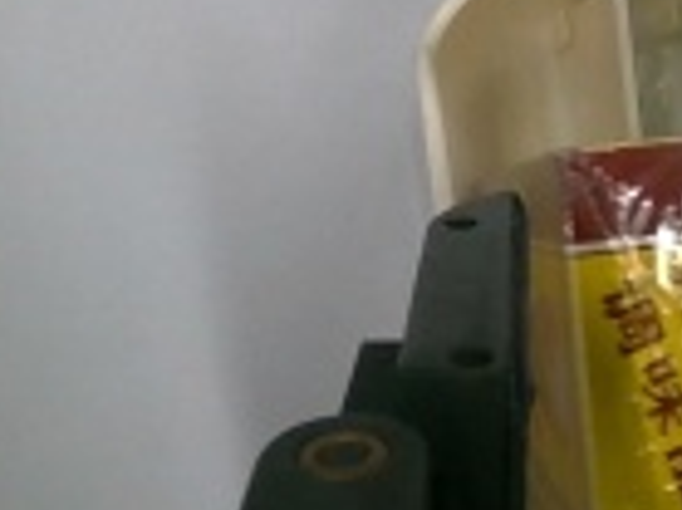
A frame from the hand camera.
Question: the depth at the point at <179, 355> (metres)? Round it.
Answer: 0.25 meters

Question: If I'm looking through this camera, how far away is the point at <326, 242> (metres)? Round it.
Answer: 0.25 meters

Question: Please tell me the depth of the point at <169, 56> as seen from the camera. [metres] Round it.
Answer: 0.25 meters

